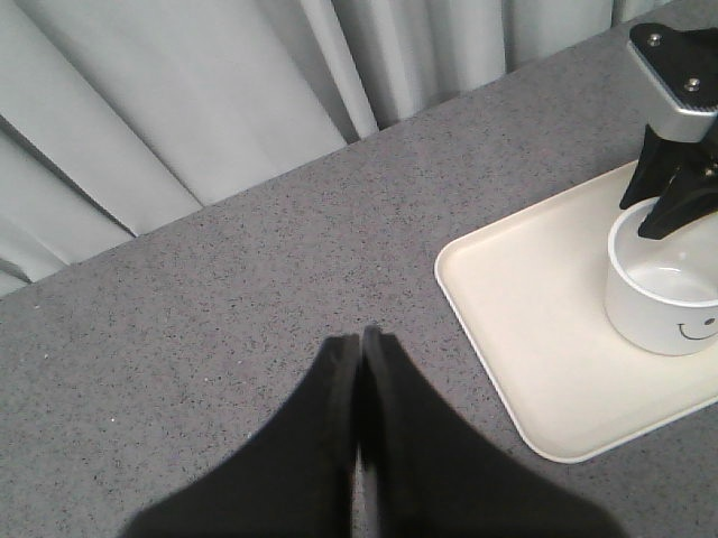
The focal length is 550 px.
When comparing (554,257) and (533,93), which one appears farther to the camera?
(533,93)

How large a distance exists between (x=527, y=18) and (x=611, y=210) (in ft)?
0.915

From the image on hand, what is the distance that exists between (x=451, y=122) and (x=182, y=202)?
13.08 inches

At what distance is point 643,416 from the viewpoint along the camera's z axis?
1.326 ft

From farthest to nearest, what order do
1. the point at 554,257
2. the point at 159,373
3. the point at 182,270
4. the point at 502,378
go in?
the point at 182,270
the point at 159,373
the point at 554,257
the point at 502,378

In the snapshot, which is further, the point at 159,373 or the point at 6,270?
the point at 6,270

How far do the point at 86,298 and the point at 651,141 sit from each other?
1.920 feet

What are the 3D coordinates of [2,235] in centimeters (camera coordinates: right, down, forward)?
(-39.5, -0.9, 61.4)

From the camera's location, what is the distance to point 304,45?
0.585 metres

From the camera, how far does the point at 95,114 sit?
0.538m

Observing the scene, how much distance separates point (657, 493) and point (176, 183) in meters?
0.547

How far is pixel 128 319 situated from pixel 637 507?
19.67 inches

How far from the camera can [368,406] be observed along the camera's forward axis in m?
0.106

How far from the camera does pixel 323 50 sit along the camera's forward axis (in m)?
0.585

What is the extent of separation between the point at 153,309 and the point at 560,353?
0.413 meters

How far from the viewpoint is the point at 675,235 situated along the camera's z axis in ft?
1.478

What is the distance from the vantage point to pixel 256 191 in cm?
66.5

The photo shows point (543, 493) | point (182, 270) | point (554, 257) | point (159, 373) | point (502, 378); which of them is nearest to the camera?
point (543, 493)

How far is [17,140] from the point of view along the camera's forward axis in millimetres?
553

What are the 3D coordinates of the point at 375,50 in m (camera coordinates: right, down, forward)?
(0.017, -0.218, 0.623)

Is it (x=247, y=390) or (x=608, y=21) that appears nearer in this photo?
(x=247, y=390)

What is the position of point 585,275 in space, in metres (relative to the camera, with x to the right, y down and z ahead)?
(0.197, 0.027, 0.483)

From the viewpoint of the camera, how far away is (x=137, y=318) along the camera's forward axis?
594 millimetres
